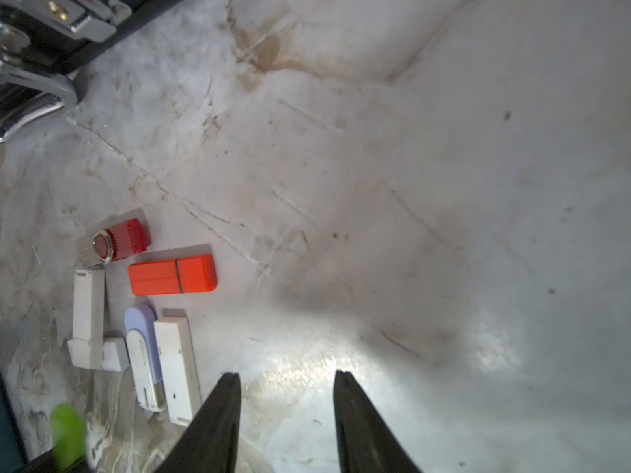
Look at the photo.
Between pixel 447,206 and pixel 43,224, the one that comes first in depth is pixel 447,206.
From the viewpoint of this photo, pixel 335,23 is 9.7 cm away.
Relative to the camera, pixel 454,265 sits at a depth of 9.7 cm.
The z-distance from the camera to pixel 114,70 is 13.1 cm.
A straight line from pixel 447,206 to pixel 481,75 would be 3.8 cm long.
